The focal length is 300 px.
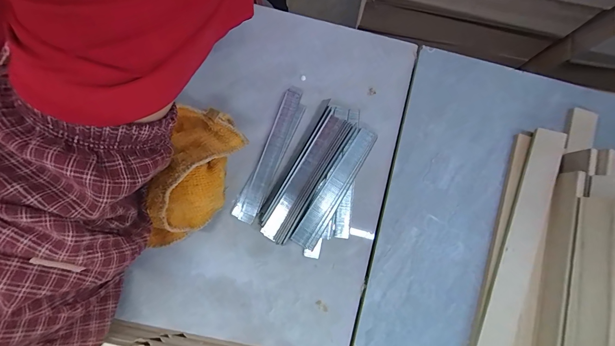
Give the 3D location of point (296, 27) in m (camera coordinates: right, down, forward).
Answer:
(-0.011, -0.140, 0.287)

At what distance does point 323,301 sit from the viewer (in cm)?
24.7

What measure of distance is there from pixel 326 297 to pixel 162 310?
0.137m

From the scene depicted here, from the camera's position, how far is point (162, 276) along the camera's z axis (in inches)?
9.93

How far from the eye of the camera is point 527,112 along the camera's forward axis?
26.9 centimetres

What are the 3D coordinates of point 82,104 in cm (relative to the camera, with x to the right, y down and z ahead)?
(-10.8, -3.3, 14.3)

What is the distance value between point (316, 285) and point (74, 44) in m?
0.220

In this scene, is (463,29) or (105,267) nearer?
(105,267)

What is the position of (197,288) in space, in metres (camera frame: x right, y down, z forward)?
(-0.093, 0.097, 0.251)

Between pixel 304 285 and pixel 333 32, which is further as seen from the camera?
pixel 333 32

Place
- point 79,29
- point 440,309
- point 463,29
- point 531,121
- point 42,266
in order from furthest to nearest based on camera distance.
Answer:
point 463,29 → point 531,121 → point 440,309 → point 42,266 → point 79,29

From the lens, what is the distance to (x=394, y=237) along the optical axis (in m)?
0.252

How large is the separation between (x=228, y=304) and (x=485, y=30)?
50.1 centimetres

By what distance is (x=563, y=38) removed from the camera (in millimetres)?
410

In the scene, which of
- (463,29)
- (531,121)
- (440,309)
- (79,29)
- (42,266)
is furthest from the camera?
(463,29)

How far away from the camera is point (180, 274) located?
253mm

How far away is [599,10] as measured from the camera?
0.369 meters

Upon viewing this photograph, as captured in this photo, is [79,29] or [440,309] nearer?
[79,29]

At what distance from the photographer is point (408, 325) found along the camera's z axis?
0.239 meters

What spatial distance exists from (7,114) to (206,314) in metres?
0.188

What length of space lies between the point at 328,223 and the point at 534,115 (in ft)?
0.696

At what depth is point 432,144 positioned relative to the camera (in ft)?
0.872

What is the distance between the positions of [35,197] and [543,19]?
552 mm
